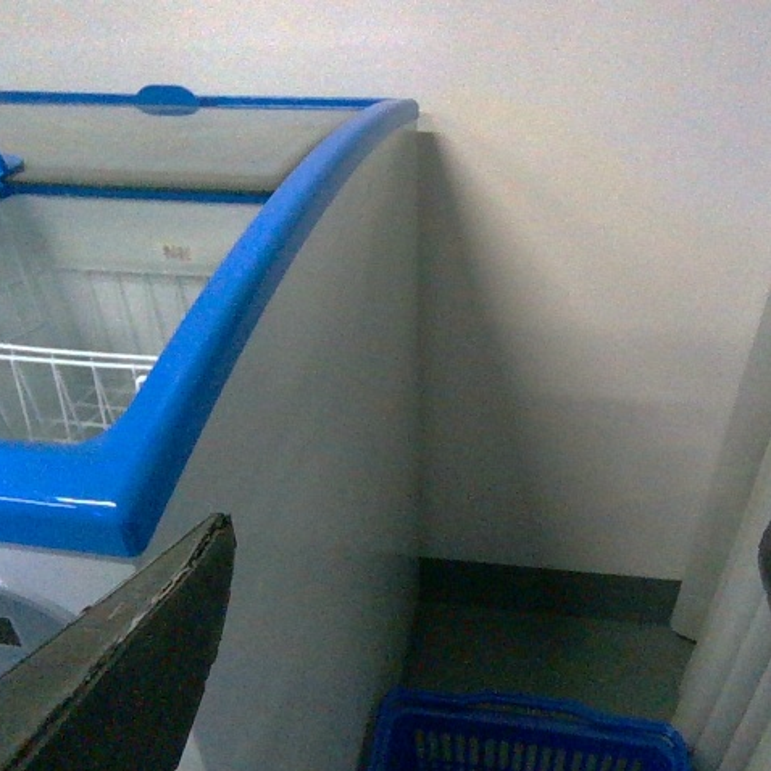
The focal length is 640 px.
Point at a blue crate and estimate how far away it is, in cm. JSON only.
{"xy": [429, 733], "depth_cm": 74.3}
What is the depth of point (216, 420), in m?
0.282
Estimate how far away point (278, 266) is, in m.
0.336
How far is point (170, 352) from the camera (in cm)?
27.7
